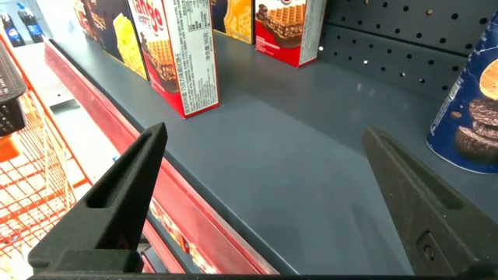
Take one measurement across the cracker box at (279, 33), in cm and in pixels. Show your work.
Real size ≈ 10.8 cm
Opposite edges: (255, 33), (320, 33)
Size in the image = 320 - 255 = 65 px
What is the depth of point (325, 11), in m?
0.399
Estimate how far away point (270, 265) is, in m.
0.181
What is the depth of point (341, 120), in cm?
30.2
